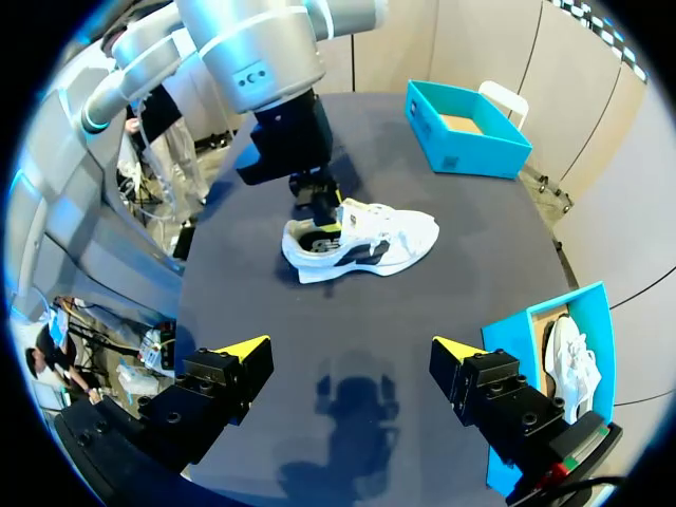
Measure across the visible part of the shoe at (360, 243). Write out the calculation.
Physical size ~ 12.1 cm
Opposite edges: (356, 201), (363, 269)
Size in the image = sqrt((363 - 356)**2 + (269 - 201)**2) = 68 px
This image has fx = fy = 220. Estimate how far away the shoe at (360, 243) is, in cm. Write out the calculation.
Distance = focal length * physical size / size in the image = 220 * 12.1 / 68 = 39.1 cm
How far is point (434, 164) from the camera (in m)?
0.523
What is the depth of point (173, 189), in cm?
111.6
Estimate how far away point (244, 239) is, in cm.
46.2
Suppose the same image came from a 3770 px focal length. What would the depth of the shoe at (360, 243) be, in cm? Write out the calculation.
Distance = focal length * physical size / size in the image = 3770 * 12.1 / 68 = 670.8 cm
